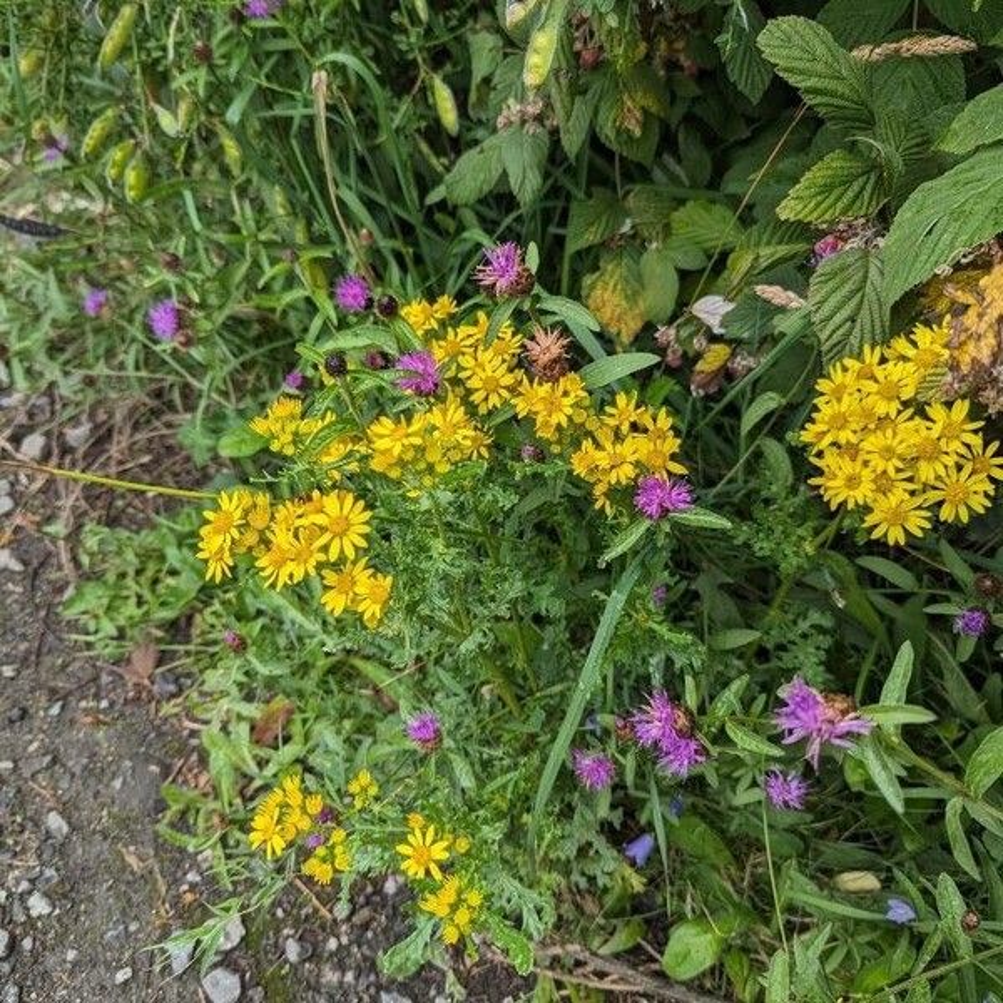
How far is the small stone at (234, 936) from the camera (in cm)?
61.9
